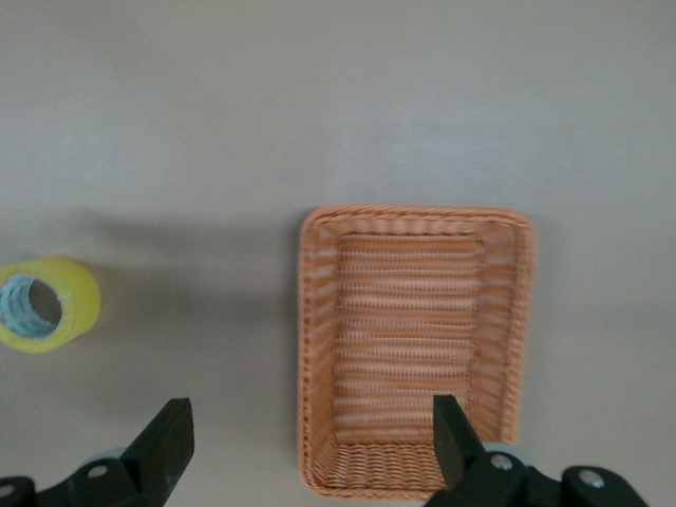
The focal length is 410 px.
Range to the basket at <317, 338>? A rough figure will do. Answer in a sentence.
The basket at <317, 338> sits about 46cm away.

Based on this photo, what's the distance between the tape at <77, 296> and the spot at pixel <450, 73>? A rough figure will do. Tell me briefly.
Roughly 49cm.

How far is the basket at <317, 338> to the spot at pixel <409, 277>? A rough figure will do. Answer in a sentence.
I get 13cm.

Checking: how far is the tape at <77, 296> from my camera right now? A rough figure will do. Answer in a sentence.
The camera is 47cm from the tape at <77, 296>.

